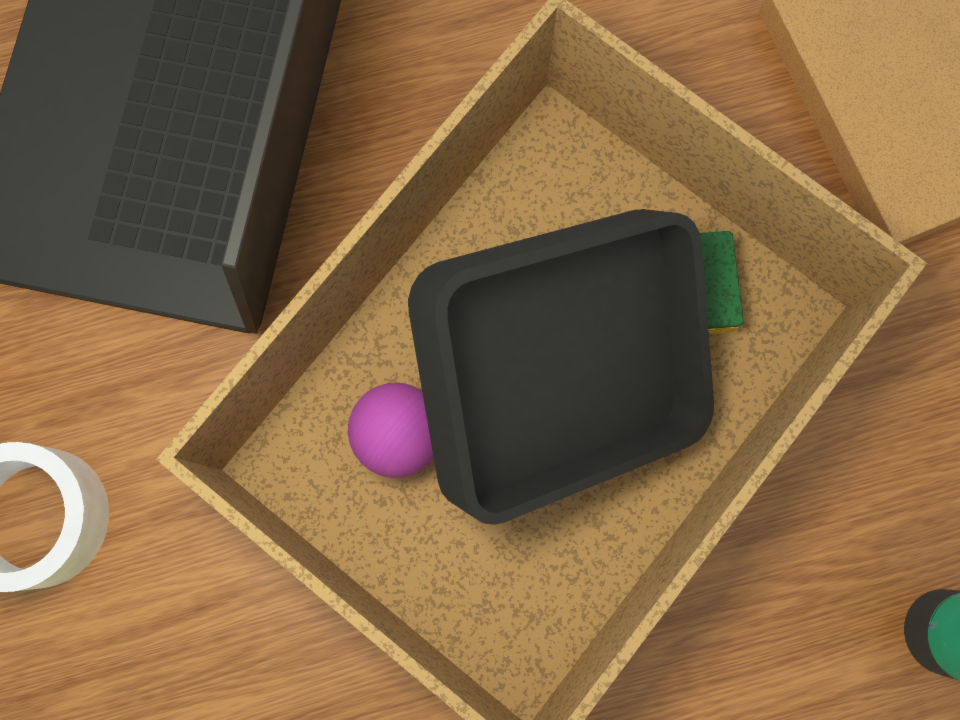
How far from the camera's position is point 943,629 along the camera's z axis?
26.01 inches

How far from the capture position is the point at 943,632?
25.98 inches

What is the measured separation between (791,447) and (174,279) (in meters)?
0.474

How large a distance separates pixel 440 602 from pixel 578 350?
0.207 meters

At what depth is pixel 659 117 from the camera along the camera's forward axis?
709 mm

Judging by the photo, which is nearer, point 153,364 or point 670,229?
point 670,229

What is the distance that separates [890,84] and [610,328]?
293mm

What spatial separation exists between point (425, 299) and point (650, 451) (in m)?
0.202

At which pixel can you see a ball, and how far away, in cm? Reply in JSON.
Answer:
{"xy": [391, 430], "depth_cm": 67.9}

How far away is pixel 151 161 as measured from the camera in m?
0.772

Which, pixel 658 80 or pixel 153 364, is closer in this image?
pixel 658 80

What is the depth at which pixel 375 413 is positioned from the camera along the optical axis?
684 mm

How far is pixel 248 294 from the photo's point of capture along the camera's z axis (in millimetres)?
631

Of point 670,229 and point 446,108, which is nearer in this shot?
point 670,229

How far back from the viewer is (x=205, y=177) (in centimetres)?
77.1

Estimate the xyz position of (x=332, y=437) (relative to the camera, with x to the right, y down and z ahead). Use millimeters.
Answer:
(-108, 57, 745)

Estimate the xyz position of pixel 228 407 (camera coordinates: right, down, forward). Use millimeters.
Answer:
(-162, 31, 653)

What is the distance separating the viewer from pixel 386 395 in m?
0.691
